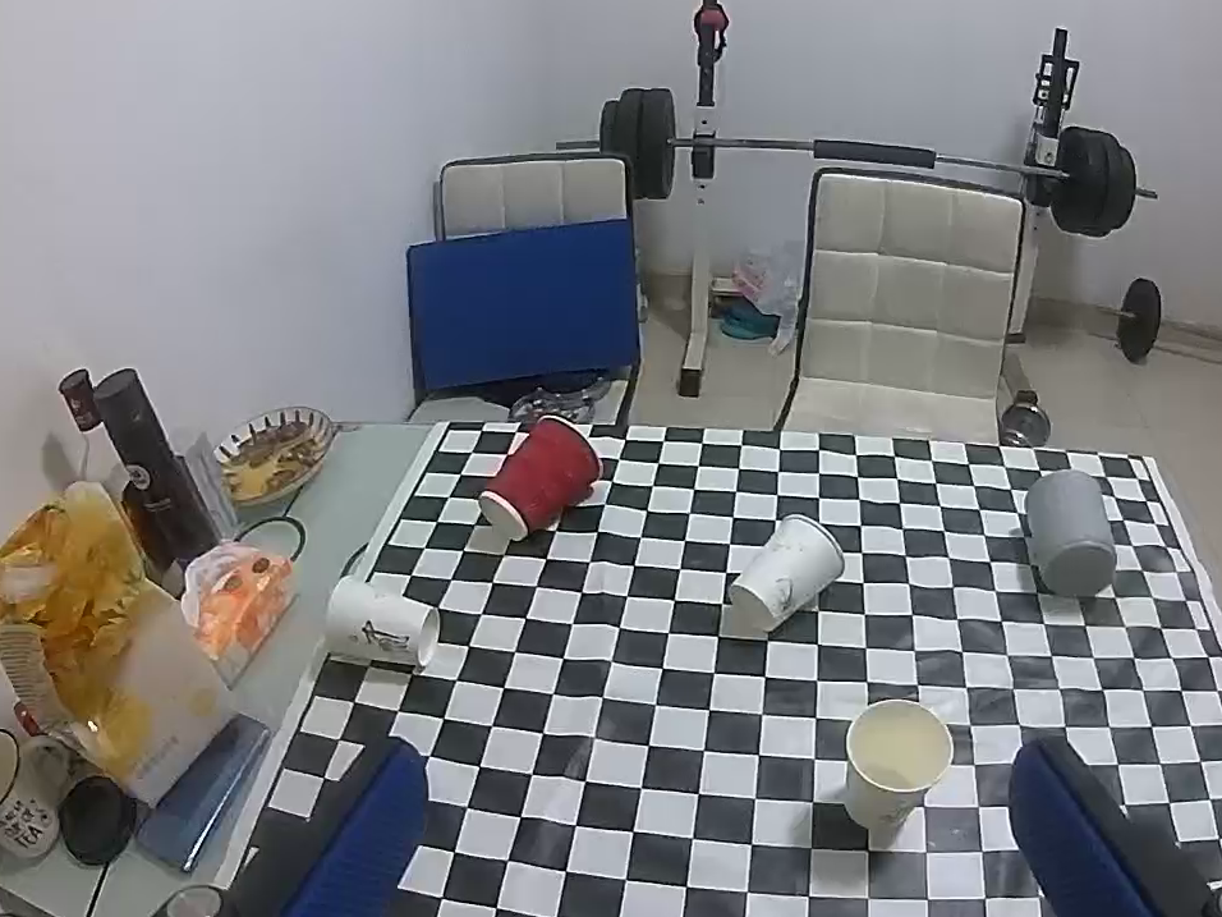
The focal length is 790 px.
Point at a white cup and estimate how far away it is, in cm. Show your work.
Position in the image: (805, 555)
Edge pixels: (732, 618), (827, 532)
Apparent span = √((827 - 732)² + (618 - 532)²) = 128 px
Actual span ≈ 11.3 cm
Depth = focal length · actual span / apparent span = 790 · 11.3 / 128 = 69.7 cm
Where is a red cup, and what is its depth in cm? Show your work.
Position in the image: (550, 475)
Edge pixels: (502, 530), (582, 433)
Apparent span = √((582 - 502)² + (530 - 433)²) = 126 px
Actual span ≈ 12.6 cm
Depth = focal length · actual span / apparent span = 790 · 12.6 / 126 = 79.0 cm
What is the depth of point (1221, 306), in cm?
252.1
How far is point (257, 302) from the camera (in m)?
0.916
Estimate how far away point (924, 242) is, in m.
1.353
